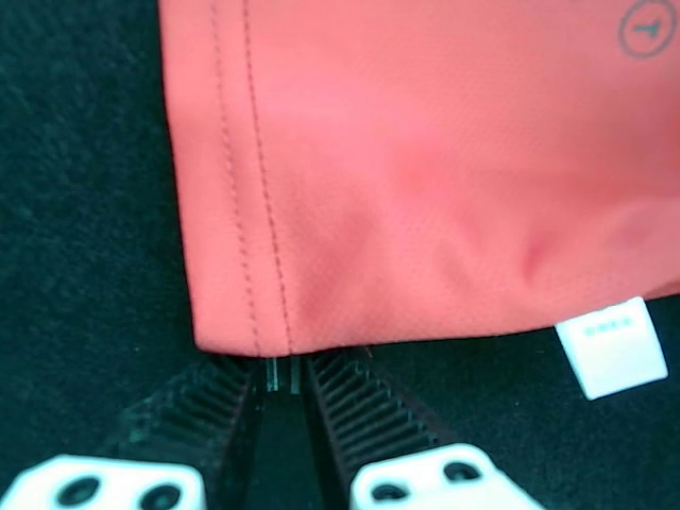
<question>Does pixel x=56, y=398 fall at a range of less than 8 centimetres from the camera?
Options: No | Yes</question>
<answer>No</answer>
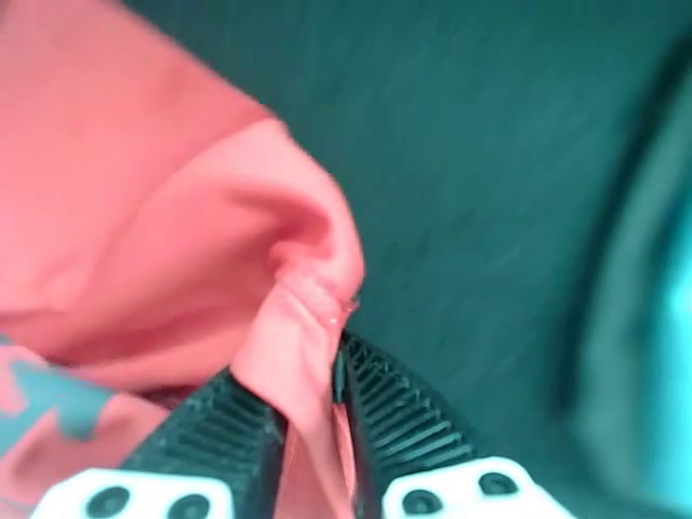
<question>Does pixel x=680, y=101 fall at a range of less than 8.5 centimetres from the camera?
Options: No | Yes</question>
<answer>No</answer>
